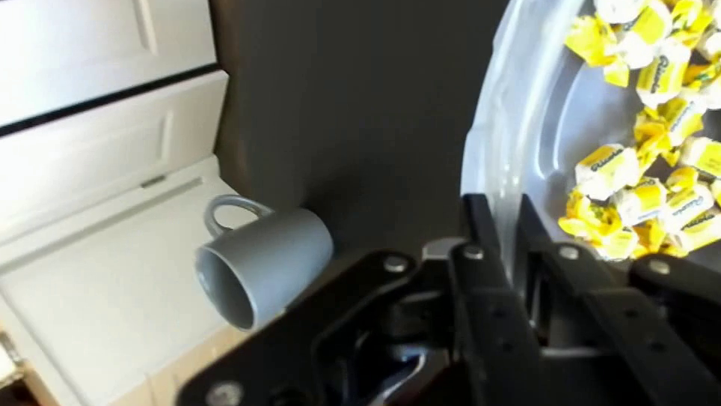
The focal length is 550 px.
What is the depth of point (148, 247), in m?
1.93
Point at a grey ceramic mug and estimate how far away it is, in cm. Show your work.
Pixel: (275, 261)
Opposite edges: (196, 253), (317, 278)
Apparent size = √((317 − 196)² + (278 − 253)²) = 124 px
Physical size ≈ 11.6 cm
Depth = focal length × physical size ÷ apparent size = 550 × 11.6 ÷ 124 = 51.5 cm
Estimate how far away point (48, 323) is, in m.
1.69
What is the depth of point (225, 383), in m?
0.09
